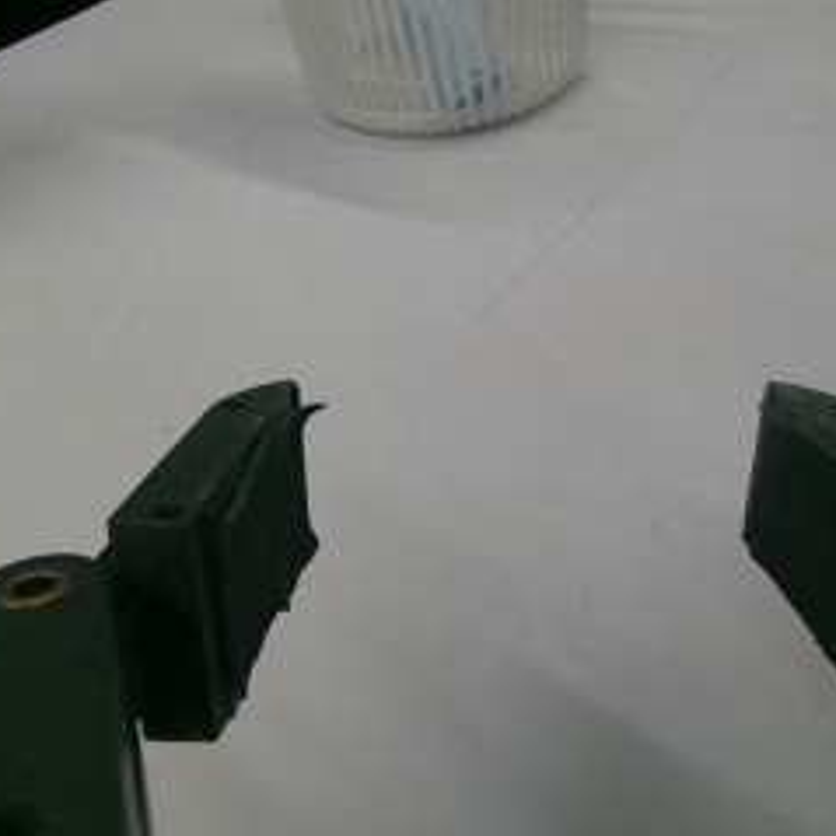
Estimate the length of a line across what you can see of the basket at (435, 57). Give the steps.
True size ≈ 11.8 cm
Edge pixels: (302, 66), (585, 66)
Size in the image = 585 - 302 = 283 px
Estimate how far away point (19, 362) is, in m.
0.245
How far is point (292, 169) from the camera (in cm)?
30.8
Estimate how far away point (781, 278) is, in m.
0.206
